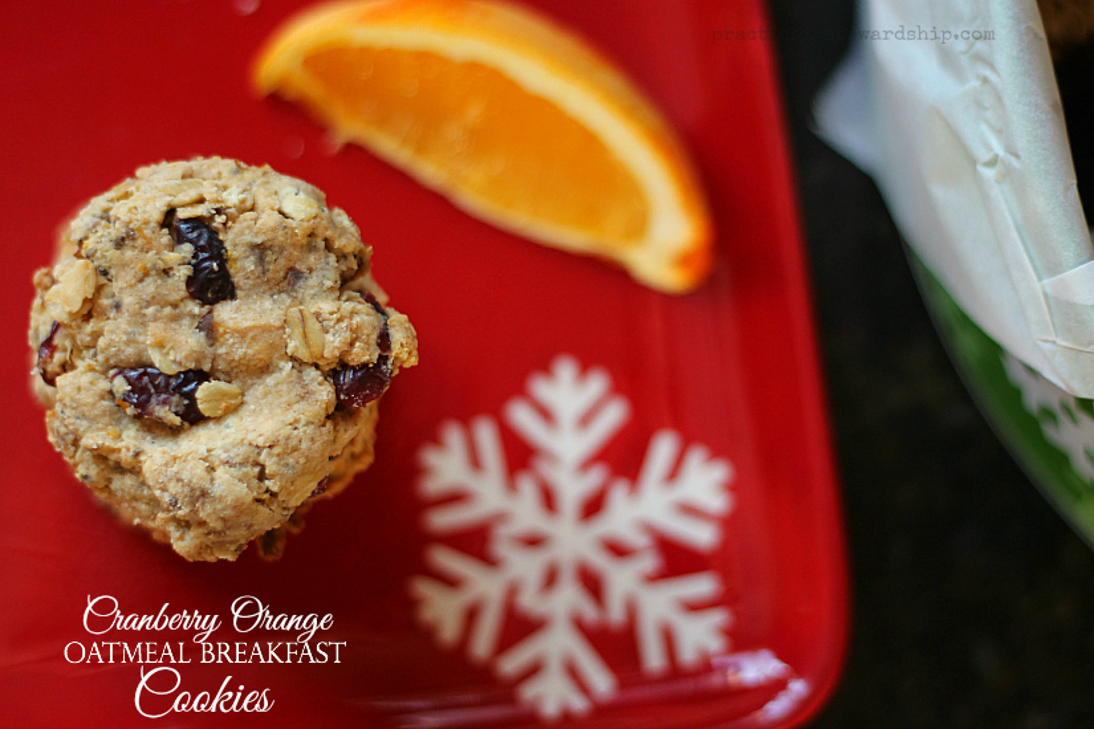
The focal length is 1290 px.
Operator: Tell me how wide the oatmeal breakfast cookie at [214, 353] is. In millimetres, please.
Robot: Roughly 62 millimeters.
